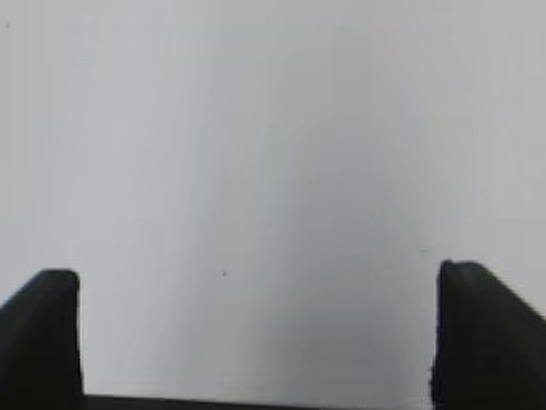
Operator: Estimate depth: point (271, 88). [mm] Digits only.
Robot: 346
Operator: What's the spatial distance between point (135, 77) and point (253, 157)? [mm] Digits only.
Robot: 63
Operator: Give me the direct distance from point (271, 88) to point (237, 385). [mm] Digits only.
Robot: 127
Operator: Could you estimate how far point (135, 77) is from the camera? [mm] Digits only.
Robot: 342
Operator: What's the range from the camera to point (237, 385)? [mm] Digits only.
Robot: 314
